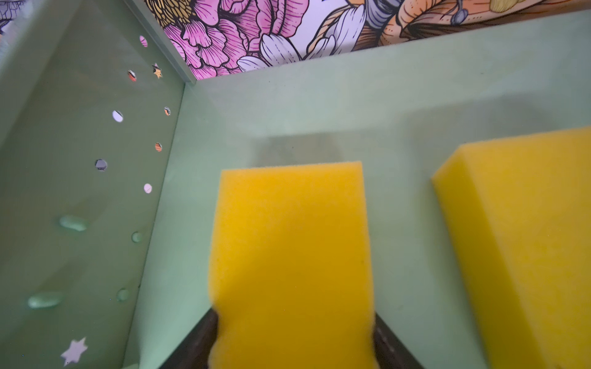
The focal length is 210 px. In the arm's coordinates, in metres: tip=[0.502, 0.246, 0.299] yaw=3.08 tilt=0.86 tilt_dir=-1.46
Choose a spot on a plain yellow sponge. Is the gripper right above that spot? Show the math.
Plain yellow sponge: pixel (291, 240)
Where the gripper would land: (287, 313)
Gap right in the image ≈ 0.005 m
Gap up in the image ≈ 0.027 m
Image right, in the arm's axes = (cos(yaw), sin(yaw)) = (cos(3.08), sin(3.08)) = (-0.998, 0.062)
Image up, in the arm's axes = (-sin(yaw), cos(yaw)) = (-0.062, -0.998)
Move = gap right × image right + gap up × image up = 0.005 × (-0.998, 0.062) + 0.027 × (-0.062, -0.998) = (-0.007, -0.027) m
Goal = tip + move = (0.502, 0.246) + (-0.007, -0.027) = (0.495, 0.219) m
Distance to move = √((-0.007)² + (-0.027)²) = 0.028 m
Lined up (within 0.02 m)? 0.028 ≥ 0.02, so no
